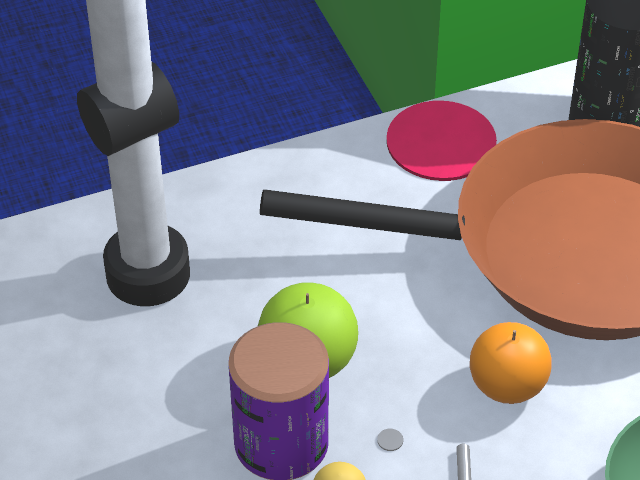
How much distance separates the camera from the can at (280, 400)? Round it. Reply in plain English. Depth: 1.2 m.
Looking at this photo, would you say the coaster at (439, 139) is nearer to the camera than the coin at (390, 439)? nope
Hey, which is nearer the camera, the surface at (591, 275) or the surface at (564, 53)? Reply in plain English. The surface at (591, 275) is in front.
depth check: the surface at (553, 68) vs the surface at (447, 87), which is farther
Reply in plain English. My answer is the surface at (447, 87).
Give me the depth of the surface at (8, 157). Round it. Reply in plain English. The camera is 2.8 m from the surface at (8, 157).
